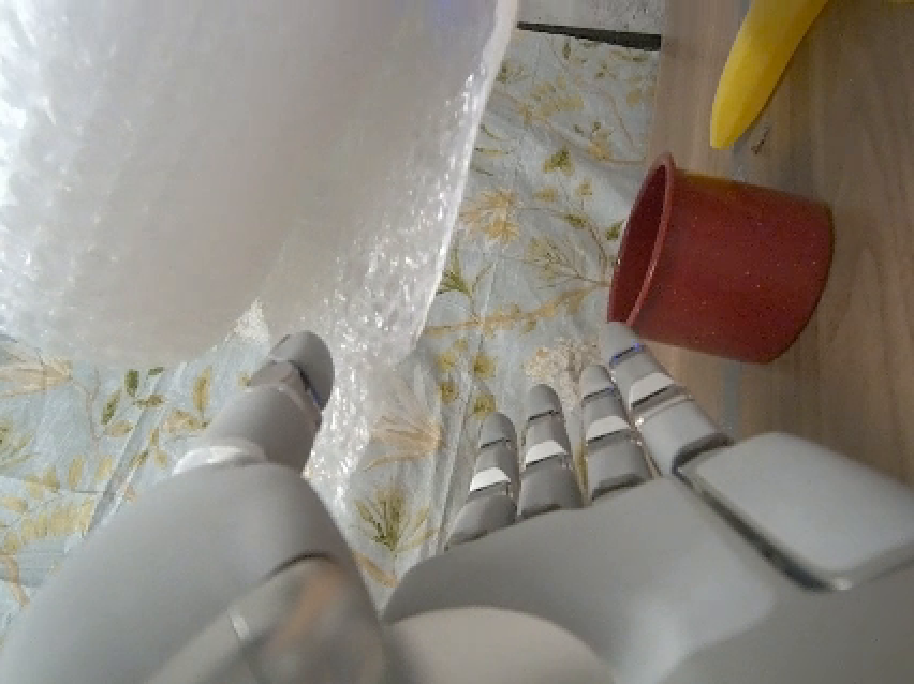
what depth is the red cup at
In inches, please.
8.5 inches
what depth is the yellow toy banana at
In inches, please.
11.7 inches
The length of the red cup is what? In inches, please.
4.1 inches
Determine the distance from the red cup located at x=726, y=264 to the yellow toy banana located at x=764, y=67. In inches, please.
6.7 inches
